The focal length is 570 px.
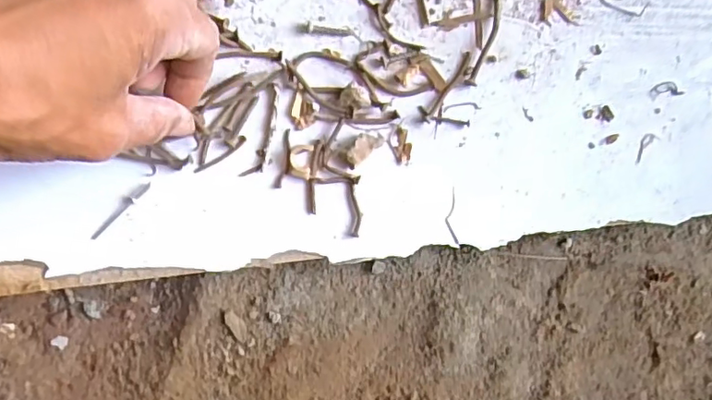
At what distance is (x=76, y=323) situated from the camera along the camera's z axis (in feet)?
1.085

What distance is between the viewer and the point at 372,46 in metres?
0.317

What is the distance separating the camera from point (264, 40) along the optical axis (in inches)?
12.16

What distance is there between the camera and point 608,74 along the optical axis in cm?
33.7

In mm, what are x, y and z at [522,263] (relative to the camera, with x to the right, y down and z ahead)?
(102, 39, 349)

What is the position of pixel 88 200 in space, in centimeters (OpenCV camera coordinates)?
(-13.9, 0.0, 29.6)

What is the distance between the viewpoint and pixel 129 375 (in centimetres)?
33.3

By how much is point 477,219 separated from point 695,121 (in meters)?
0.145

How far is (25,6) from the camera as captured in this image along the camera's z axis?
7.68 inches

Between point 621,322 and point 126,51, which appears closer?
point 126,51

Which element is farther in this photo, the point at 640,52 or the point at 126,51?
the point at 640,52

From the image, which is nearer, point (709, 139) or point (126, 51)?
point (126, 51)

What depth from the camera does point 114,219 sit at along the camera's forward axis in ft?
0.978

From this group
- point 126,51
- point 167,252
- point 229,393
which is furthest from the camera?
point 229,393

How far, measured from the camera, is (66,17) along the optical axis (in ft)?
0.660

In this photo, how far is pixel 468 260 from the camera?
343 millimetres

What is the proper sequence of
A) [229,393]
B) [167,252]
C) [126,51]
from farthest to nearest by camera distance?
[229,393] → [167,252] → [126,51]

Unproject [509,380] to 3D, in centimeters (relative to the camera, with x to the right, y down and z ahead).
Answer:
(9.4, 11.1, 34.7)

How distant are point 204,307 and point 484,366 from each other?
17.1 cm

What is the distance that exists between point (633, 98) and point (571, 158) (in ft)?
0.172

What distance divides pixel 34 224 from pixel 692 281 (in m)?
0.392

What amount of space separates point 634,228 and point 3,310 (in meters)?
0.385

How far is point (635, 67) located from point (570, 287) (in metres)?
0.137
